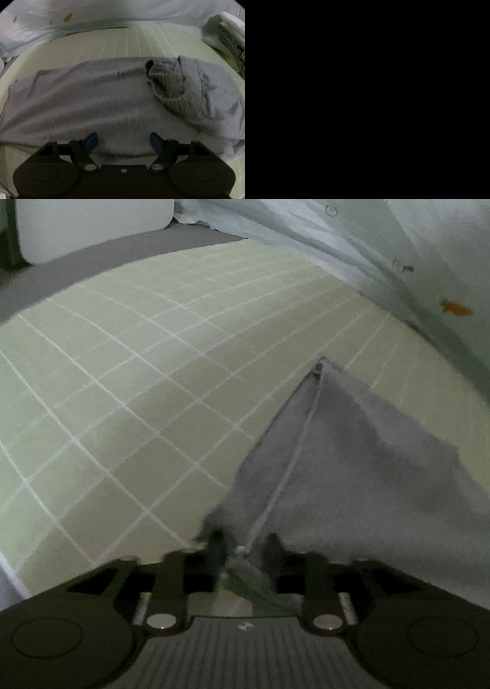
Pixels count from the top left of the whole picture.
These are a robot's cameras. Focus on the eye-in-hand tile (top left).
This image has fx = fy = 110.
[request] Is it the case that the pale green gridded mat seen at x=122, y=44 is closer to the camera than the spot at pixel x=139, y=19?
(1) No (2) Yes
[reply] 2
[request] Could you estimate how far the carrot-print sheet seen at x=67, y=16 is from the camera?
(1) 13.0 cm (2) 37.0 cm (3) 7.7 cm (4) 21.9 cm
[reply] 2
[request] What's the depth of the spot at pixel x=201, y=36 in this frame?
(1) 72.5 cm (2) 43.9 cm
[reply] 2
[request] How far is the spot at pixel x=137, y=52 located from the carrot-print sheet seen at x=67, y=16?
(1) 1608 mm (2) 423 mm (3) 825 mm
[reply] 2
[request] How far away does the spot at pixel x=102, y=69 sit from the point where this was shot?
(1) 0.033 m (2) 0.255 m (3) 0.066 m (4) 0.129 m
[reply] 2
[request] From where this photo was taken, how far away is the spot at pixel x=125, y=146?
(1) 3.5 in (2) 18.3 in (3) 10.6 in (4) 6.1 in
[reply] 4
